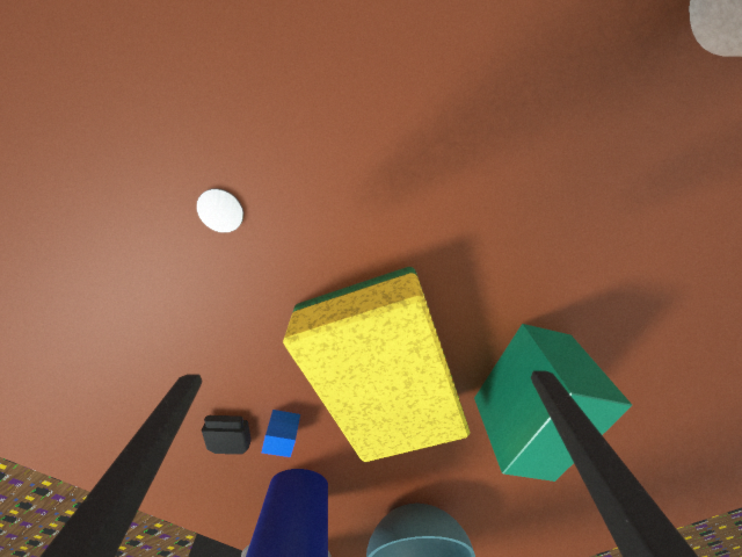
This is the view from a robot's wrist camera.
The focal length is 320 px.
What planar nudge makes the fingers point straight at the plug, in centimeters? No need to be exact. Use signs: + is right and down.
-9, +12
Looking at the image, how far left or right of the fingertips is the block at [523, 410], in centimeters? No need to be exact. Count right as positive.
+8
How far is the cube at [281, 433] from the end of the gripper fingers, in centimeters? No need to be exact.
13
